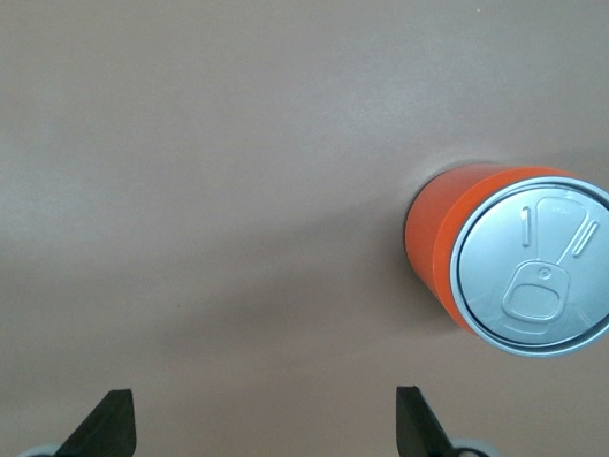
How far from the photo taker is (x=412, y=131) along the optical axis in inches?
23.04

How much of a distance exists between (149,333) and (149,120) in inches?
12.12

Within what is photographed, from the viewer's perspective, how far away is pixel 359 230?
2.006ft

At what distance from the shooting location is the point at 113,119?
604mm

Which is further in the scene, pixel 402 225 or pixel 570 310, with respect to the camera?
pixel 402 225

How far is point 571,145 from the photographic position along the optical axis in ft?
1.891

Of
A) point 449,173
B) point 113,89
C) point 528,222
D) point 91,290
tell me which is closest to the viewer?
point 528,222

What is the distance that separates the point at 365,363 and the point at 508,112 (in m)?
0.391

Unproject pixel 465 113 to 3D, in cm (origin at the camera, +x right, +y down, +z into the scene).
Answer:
(20.8, -14.9, 57.8)

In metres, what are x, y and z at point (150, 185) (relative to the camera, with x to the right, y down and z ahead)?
(-0.215, -0.059, 0.617)

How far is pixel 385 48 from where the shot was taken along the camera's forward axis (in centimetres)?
57.0

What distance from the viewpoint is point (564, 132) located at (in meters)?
0.575

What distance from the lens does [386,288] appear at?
2.043 feet

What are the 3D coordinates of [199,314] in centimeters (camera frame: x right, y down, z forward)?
(-15.2, 12.6, 64.4)

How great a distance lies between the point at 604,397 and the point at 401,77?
20.82 inches

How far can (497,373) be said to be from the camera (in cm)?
63.3

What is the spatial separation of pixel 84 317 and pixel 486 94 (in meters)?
0.643

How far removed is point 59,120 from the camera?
60.8 cm

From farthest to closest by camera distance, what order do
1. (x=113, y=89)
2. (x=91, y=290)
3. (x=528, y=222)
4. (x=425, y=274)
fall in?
(x=91, y=290), (x=113, y=89), (x=425, y=274), (x=528, y=222)

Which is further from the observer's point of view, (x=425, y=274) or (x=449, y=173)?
(x=449, y=173)

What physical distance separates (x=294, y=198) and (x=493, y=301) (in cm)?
29.3

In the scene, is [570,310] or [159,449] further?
[159,449]

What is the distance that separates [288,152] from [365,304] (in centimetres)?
23.7
